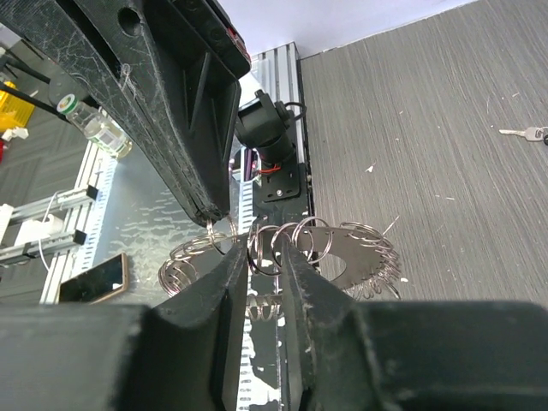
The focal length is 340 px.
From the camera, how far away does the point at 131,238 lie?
678 mm

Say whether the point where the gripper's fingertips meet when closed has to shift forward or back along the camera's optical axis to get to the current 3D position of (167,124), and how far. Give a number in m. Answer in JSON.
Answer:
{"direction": "back", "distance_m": 0.019}

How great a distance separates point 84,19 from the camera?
0.411ft

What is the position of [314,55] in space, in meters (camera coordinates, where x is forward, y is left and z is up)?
(0.738, -0.100, 0.340)

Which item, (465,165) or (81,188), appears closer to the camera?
(465,165)

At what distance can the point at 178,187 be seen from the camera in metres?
0.136

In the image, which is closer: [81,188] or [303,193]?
[303,193]

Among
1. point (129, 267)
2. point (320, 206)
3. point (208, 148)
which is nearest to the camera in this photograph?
point (208, 148)

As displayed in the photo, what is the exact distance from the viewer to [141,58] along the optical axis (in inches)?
4.95

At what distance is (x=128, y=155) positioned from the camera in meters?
0.807

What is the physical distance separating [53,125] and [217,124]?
311.3 cm

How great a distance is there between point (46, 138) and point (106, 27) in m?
3.076

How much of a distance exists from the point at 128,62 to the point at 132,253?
591mm

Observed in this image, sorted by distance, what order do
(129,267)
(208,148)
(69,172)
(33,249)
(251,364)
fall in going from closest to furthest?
(208,148) < (251,364) < (129,267) < (33,249) < (69,172)

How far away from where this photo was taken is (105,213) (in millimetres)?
742

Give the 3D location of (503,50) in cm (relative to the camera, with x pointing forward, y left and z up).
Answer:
(55.9, -39.3, 26.8)

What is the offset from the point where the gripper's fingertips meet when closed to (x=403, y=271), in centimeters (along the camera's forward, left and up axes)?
(31.1, -18.7, -6.8)

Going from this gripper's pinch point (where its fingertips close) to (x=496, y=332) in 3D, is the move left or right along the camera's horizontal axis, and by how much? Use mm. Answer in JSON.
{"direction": "right", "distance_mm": 25}

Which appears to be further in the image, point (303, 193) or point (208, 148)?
point (303, 193)

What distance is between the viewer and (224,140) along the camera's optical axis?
16.3 centimetres

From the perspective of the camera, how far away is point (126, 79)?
0.423 ft

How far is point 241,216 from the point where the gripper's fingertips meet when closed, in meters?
0.456

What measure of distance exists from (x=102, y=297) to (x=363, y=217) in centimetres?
49.3

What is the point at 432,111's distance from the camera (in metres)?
0.556

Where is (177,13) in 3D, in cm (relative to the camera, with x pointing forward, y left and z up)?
(14.0, 3.8, 8.2)

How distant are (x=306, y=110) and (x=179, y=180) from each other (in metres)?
0.570

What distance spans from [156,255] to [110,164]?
32.0 cm
